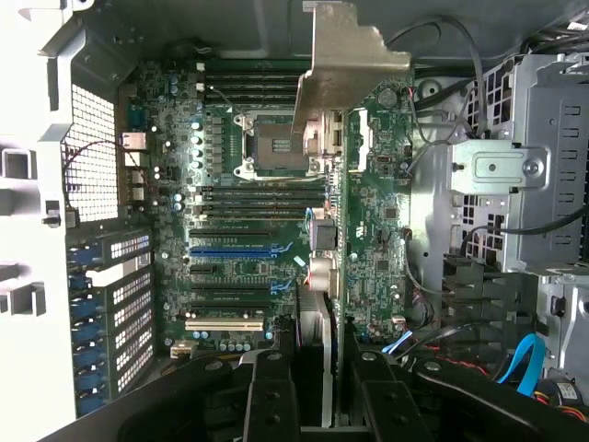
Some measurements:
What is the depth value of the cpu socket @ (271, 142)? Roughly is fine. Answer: 39 centimetres
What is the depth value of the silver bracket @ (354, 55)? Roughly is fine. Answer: 9 centimetres
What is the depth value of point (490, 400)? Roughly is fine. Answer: 9 centimetres
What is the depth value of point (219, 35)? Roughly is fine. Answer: 34 centimetres
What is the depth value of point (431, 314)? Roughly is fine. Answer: 41 centimetres
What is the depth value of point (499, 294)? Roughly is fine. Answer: 33 centimetres
